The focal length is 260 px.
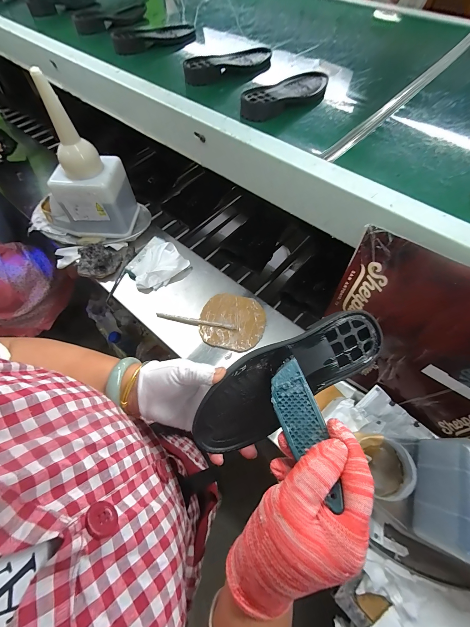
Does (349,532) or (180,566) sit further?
(180,566)

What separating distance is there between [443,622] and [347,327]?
45.8 cm

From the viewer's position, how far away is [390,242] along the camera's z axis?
338mm

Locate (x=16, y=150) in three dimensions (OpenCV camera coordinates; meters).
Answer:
(-0.822, -0.614, 0.990)

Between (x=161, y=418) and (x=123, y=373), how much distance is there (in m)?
0.070

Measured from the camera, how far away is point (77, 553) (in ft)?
0.550

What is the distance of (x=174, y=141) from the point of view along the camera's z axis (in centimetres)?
52.7

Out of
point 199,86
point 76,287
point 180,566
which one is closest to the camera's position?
point 180,566

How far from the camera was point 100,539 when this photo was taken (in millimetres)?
179

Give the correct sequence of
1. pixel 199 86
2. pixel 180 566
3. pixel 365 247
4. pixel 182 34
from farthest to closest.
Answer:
1. pixel 182 34
2. pixel 199 86
3. pixel 365 247
4. pixel 180 566

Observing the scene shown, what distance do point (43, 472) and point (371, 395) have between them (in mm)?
497

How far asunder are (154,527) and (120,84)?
0.704 meters

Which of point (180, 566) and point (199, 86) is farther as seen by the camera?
point (199, 86)

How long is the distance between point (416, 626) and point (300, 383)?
0.428 m

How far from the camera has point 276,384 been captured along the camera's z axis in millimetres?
249

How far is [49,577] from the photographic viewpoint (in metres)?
0.160

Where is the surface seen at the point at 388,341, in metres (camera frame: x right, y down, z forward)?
(0.244, 0.045, 0.419)

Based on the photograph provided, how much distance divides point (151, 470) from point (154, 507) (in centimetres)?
3.2

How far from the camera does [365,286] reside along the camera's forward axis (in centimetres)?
39.4

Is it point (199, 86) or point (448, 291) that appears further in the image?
point (199, 86)

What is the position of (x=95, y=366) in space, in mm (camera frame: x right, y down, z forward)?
(-168, 64, 317)

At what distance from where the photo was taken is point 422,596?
37.7 centimetres

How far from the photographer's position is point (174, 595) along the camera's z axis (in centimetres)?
19.3
